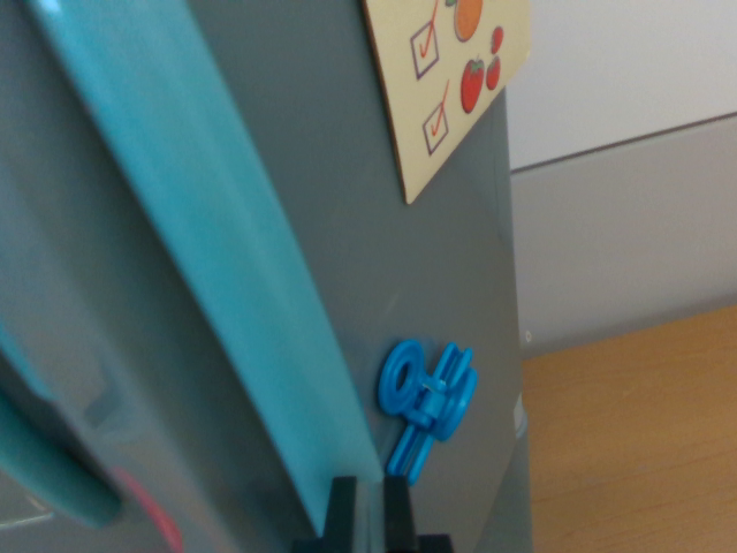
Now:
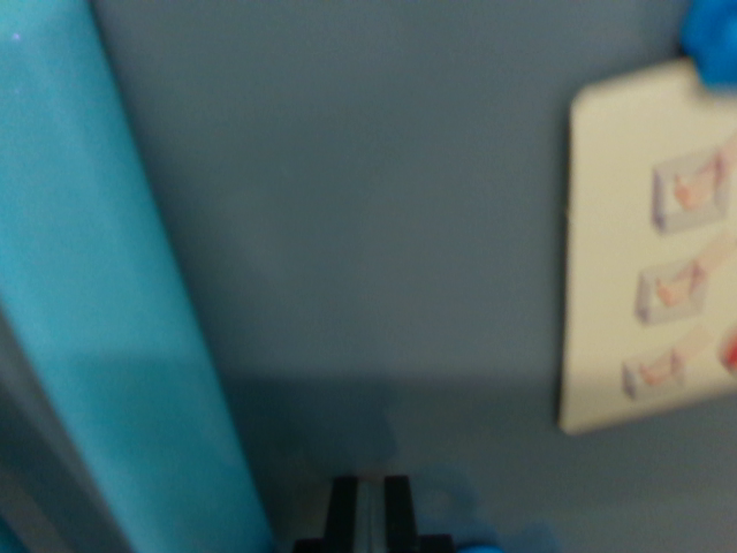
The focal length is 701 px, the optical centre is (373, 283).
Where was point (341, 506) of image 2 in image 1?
on the gripper
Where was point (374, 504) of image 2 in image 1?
on the gripper
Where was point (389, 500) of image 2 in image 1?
on the gripper
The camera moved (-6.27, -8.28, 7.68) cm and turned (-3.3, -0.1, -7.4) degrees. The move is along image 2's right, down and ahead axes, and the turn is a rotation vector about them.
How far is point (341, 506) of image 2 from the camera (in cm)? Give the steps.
Same point in image 1: it moves with the camera, so can't triangulate
Depth by eye ≈ 13.2 cm
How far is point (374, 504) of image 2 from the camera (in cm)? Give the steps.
Same point in image 1: it moves with the camera, so can't triangulate
Depth by eye ≈ 14.1 cm
